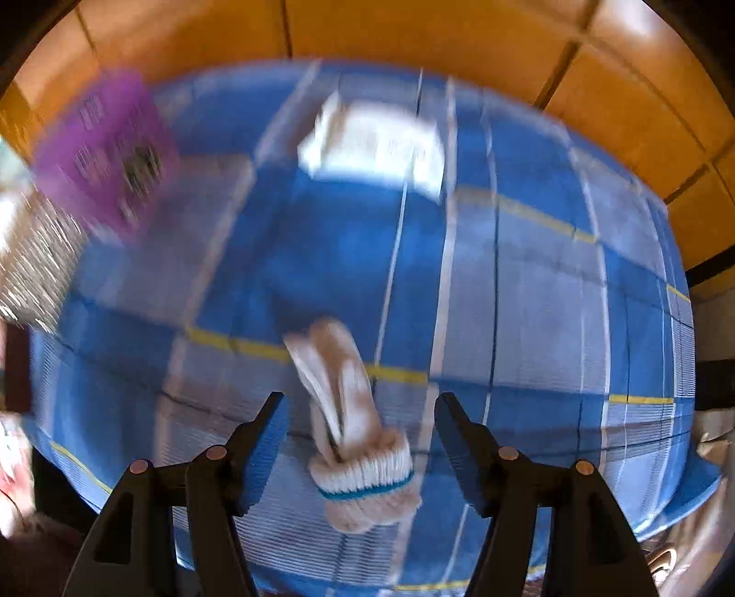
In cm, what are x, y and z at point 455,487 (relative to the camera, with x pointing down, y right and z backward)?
(11.0, 6.3, -15.6)

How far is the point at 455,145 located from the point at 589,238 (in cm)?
17.0

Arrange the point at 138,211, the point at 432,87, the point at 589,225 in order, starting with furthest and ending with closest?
the point at 432,87 → the point at 589,225 → the point at 138,211

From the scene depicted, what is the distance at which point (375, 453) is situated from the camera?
0.124m

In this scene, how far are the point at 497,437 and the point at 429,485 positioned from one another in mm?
57

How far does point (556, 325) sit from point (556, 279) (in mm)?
42

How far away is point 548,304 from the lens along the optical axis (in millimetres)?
195

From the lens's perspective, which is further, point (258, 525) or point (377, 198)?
point (377, 198)

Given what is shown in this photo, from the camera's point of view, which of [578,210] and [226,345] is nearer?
[226,345]

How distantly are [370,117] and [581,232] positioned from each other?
0.769ft

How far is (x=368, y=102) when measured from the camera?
23.9 centimetres

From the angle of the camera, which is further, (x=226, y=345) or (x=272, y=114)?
(x=272, y=114)

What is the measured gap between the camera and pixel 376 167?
0.612 ft

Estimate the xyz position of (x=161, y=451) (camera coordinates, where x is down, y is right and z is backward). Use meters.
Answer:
(0.094, -0.145, -0.150)

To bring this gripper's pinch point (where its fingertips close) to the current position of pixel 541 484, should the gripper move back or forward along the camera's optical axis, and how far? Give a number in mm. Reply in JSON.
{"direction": "back", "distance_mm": 70}

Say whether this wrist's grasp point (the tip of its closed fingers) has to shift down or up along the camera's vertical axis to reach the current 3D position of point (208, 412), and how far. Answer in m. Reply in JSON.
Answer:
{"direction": "down", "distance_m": 0.025}

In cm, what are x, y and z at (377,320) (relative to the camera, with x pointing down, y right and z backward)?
(0.0, 1.1, -18.5)

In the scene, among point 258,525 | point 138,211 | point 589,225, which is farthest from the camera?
point 589,225

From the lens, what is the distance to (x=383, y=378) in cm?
17.6

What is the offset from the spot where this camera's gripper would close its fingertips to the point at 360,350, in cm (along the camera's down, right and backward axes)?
(-1.7, -0.1, -5.0)

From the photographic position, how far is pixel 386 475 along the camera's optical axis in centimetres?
12.2

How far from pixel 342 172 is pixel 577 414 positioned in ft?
0.886

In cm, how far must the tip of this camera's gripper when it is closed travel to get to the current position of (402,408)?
5.3

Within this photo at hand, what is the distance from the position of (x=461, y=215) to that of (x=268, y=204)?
0.155m

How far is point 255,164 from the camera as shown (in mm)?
212

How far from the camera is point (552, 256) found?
8.11 inches

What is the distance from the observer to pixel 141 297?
0.585 feet
